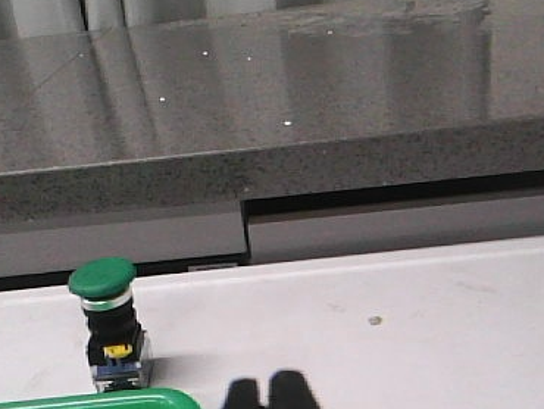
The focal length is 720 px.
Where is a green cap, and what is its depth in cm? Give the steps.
Pixel: (103, 278)
Edges: (69, 278), (133, 278)
Size in the image = 133 − 69 = 64 px
True size ≈ 3.6 cm
Depth = focal length × true size / size in the image = 720 × 3.6 / 64 = 40.5 cm
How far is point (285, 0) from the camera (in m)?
1.048
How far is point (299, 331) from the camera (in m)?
0.472
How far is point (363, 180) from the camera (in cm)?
52.2
